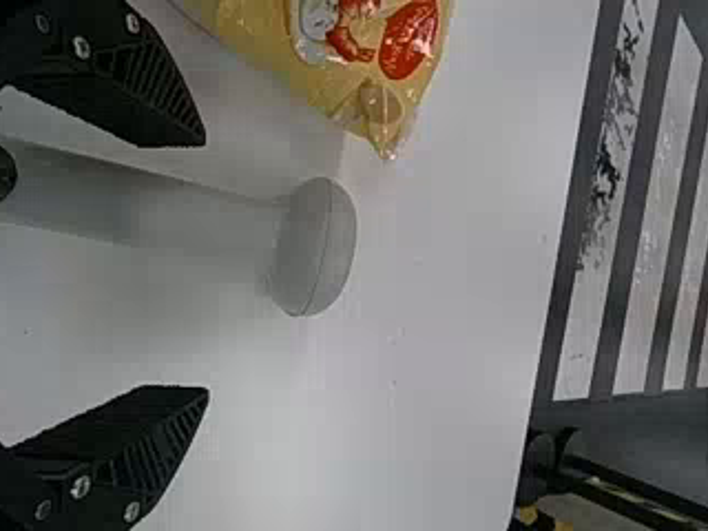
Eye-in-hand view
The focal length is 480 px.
range to the spot at pixel (195, 171): 9.4 inches
the spot at pixel (498, 67) distance from lens: 15.4 inches
the spot at pixel (505, 359) z-depth: 17.6 inches
distance between the spot at pixel (498, 67) and the spot at pixel (195, 171): 10.8 inches
